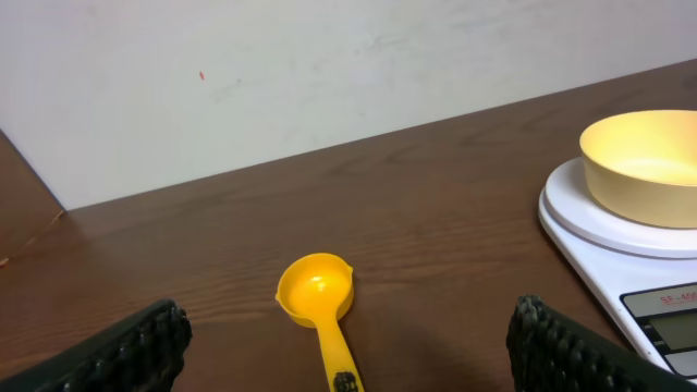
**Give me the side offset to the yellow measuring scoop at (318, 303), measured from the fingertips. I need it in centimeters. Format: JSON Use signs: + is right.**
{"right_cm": -2.9}

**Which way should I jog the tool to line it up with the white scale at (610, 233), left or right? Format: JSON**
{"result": "right"}

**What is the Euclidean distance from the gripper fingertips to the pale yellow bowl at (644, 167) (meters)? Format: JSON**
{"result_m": 0.331}

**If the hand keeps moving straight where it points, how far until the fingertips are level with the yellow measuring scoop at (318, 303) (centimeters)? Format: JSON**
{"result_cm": 16.7}

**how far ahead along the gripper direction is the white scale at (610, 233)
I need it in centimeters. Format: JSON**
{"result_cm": 15.3}

